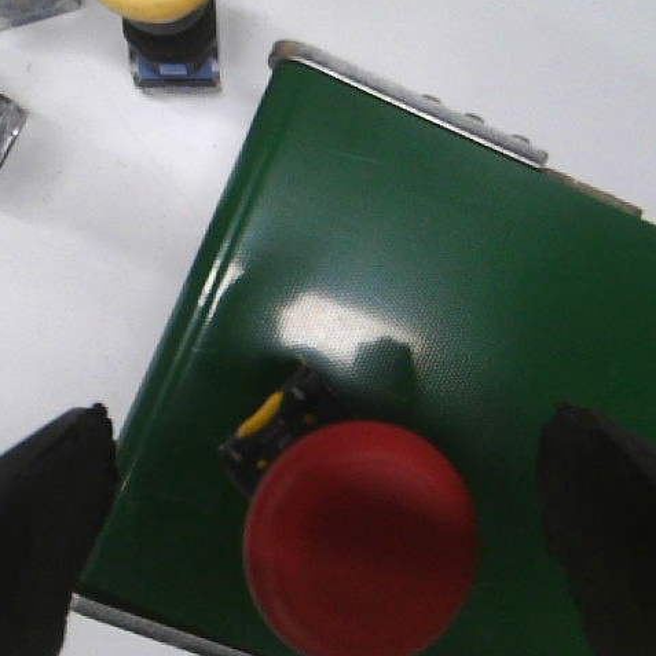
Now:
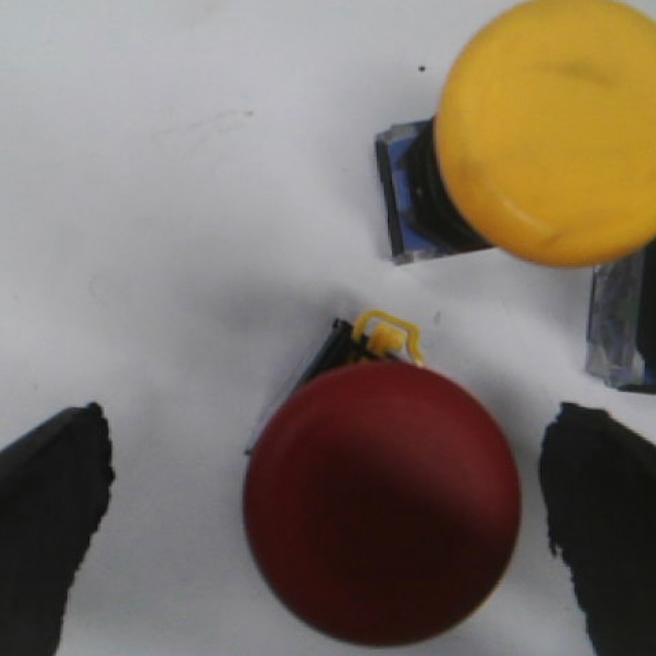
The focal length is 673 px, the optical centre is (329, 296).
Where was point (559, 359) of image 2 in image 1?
[123, 89]
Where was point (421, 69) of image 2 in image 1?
out of view
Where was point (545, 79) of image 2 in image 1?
out of view
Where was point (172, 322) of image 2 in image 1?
out of view
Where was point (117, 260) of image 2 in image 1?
out of view
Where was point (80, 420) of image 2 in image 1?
on the gripper
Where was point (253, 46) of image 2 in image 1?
out of view
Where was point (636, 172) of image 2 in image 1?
out of view
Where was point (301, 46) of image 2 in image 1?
out of view
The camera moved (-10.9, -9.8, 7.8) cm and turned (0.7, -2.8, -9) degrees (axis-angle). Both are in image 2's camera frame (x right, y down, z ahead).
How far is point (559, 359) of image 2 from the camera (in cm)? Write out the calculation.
Match in image 1: (123, 89)
Lens distortion: small
With the camera's turn undone = (123, 89) rotated by (-0.7, 2.8, 9) degrees = (193, 74)
Disparity in x = 193 - 559 = -366 px
Pixels from centre = 193 - 329 = -136 px
Depth = (focal length * move right - pixels from centre * move ahead) / disparity = (673 * (-10.9) - (-136) * 7.8) / (-366) = (-7335.7 - (-1060.8)) / (-366) = -6274.9 / (-366) = 17.1 cm
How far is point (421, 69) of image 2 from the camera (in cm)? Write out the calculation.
Match in image 1: out of view, so can't triangulate
Depth by eye ≈ 17.1 cm
